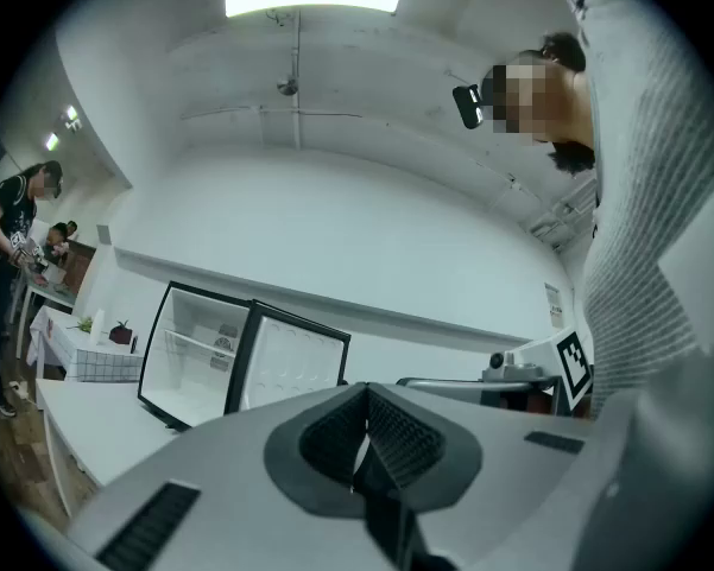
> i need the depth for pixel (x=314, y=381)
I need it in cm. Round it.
Its depth is about 58 centimeters.
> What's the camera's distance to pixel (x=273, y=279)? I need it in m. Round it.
Roughly 1.13 meters.
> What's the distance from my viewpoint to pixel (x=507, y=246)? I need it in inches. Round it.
67 inches.
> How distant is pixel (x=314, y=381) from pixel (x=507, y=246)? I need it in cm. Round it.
That's roughly 236 centimeters.
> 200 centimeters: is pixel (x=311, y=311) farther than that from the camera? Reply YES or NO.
NO.
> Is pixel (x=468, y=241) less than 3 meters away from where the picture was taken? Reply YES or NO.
YES.
